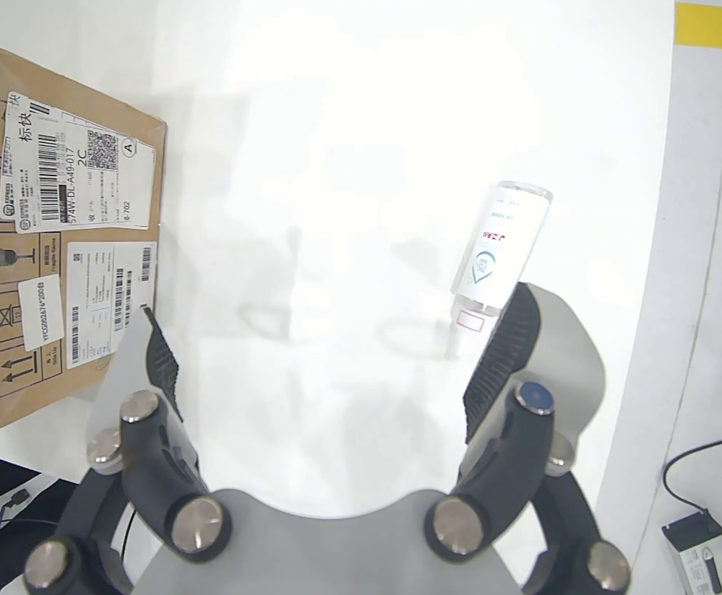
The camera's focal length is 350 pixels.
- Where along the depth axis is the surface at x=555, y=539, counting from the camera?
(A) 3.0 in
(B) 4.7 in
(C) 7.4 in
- A
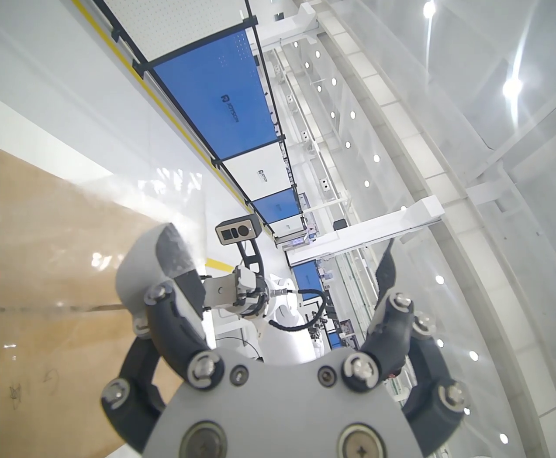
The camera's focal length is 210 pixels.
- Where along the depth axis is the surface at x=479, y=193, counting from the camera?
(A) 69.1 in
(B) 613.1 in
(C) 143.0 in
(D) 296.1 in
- C
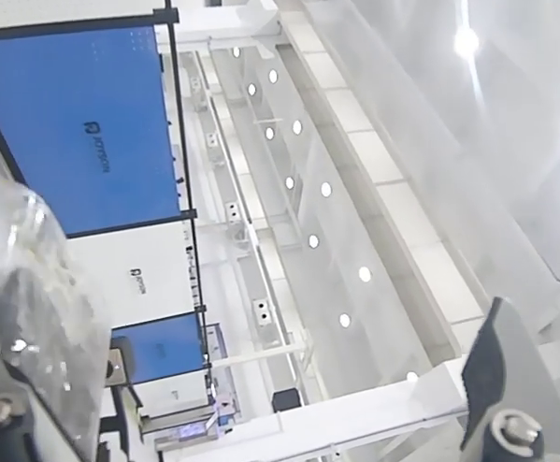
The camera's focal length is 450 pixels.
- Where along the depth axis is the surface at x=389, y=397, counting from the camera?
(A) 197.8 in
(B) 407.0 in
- A
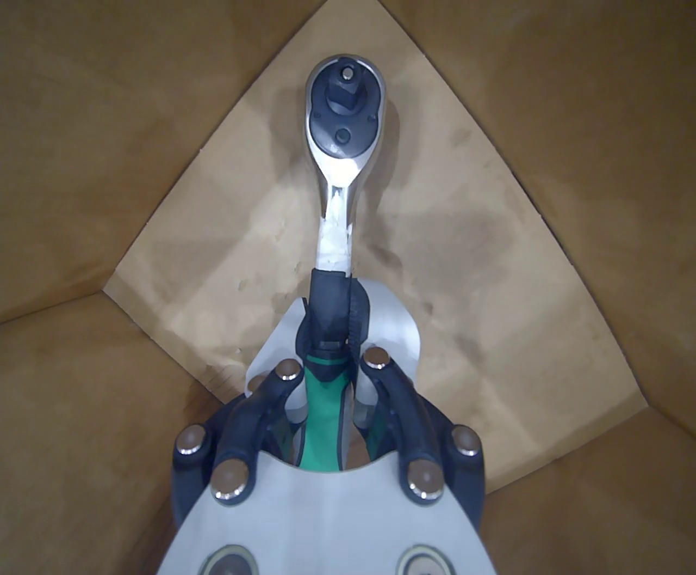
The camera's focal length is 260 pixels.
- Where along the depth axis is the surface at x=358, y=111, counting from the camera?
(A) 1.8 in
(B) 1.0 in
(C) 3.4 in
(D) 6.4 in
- C
